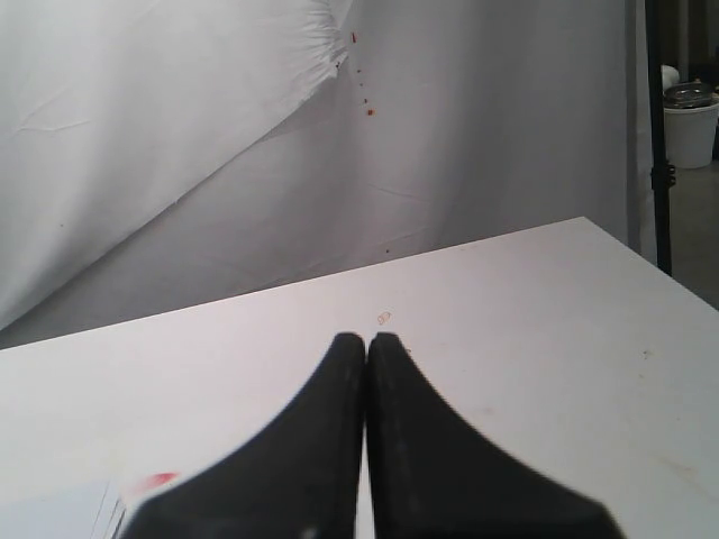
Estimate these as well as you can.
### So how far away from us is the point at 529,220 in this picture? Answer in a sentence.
Measured from the camera, the point at 529,220 is 1032mm away.

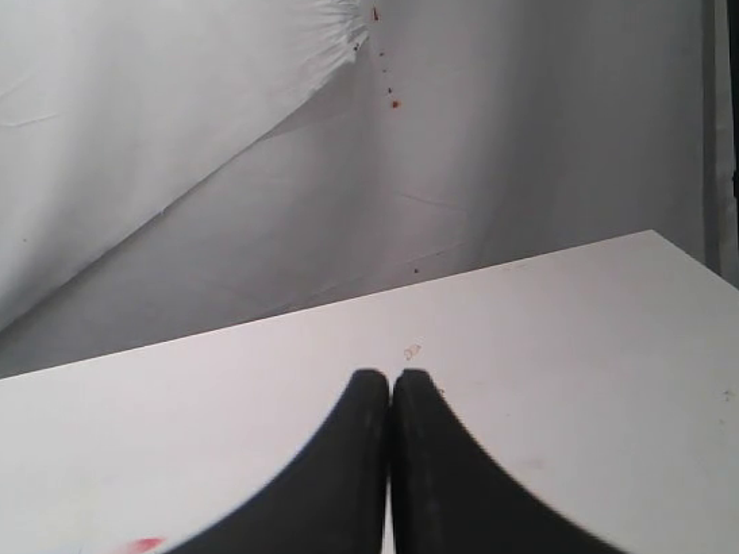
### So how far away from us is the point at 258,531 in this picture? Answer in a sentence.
Measured from the camera, the point at 258,531 is 66mm away.

